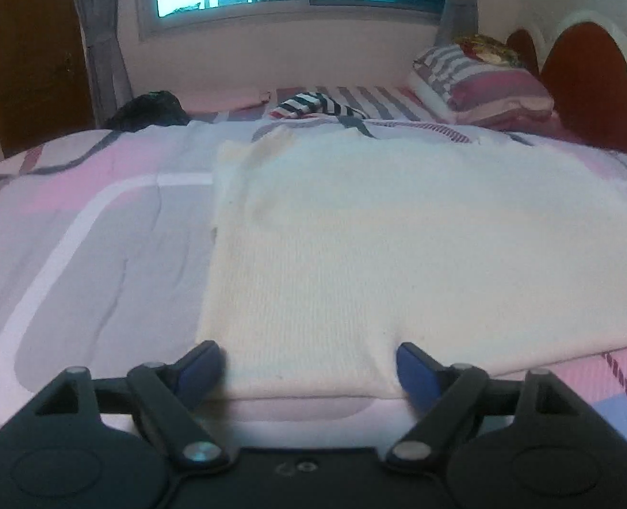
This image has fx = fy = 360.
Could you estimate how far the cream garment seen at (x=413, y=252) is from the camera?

20.8 centimeters

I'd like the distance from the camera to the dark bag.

71.1 centimeters

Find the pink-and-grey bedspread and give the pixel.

(x=93, y=247)

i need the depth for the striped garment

82.7 centimeters

